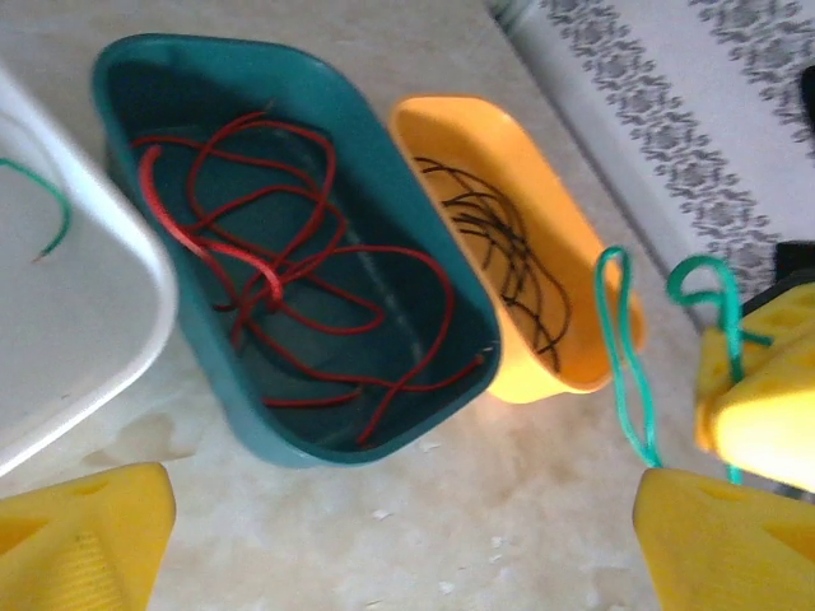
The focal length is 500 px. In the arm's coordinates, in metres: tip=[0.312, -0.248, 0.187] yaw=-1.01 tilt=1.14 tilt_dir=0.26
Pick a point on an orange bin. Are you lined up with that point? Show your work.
Orange bin: at (560, 357)
Where the gripper would land, going straight down: (186, 577)
Gap right in the image ~ 0.254 m
Gap up in the image ~ 0.176 m
Image right, in the arm's axes = (cos(yaw), sin(yaw)) = (cos(-1.01), sin(-1.01)) = (0.532, -0.847)
Image up, in the arm's axes = (-sin(yaw), cos(yaw)) = (0.847, 0.532)
Move = gap right * image right + gap up * image up = 0.254 * (0.532, -0.847) + 0.176 * (0.847, 0.532) = (0.284, -0.122) m
Target = tip + move = (0.312, -0.248) + (0.284, -0.122) = (0.596, -0.370) m
Length of the move = sqrt(0.284**2 + (-0.122)**2) = 0.309 m
Lined up (within 0.02 m)? 0.309 >= 0.02, so no
